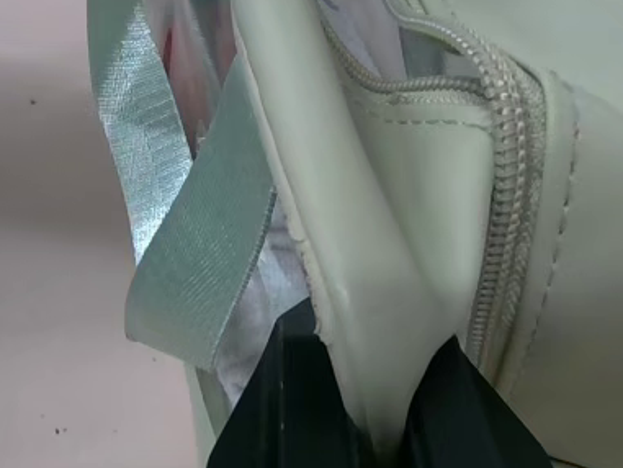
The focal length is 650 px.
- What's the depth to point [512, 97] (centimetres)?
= 7.7
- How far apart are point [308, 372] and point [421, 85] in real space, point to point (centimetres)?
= 4.1
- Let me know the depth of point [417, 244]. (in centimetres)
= 7.8
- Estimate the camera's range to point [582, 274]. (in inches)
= 3.3
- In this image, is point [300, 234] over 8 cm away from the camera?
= No.
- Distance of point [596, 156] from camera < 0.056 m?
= No.
